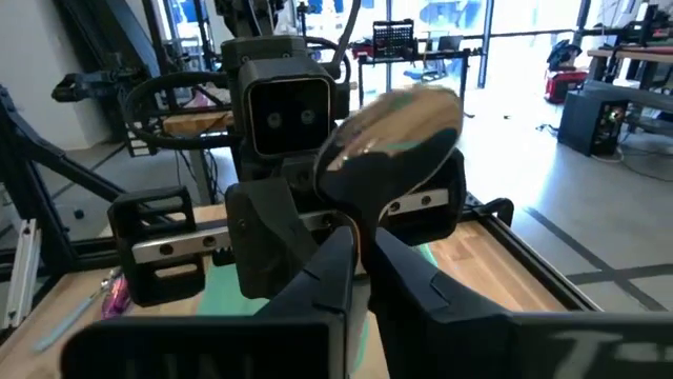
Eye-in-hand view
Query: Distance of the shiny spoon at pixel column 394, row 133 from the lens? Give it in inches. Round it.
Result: ~4 in
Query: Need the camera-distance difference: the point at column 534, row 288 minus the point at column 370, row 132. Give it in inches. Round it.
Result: ~15 in
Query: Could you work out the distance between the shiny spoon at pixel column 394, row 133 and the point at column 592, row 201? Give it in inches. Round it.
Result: ~108 in
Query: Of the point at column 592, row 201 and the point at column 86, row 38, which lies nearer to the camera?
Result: the point at column 592, row 201
